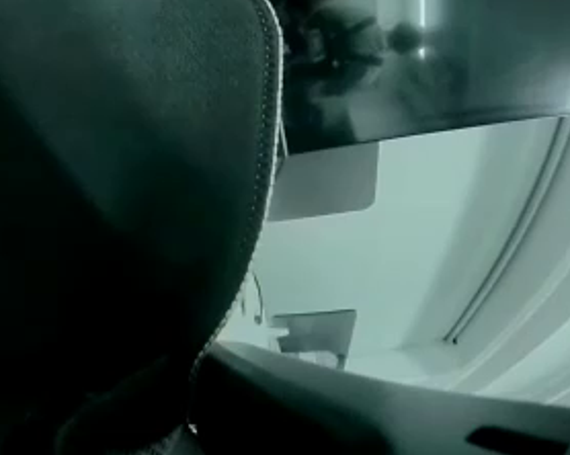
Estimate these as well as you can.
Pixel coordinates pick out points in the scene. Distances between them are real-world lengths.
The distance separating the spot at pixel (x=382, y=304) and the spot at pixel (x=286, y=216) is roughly 1203 mm.
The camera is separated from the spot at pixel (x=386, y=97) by 282 mm.
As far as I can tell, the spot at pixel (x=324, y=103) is 281 mm from the camera.
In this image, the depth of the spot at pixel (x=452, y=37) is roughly 241 mm.
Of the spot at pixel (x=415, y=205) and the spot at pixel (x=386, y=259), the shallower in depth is the spot at pixel (x=415, y=205).
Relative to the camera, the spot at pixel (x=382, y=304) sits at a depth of 1612 mm.
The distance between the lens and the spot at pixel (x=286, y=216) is 591 mm.
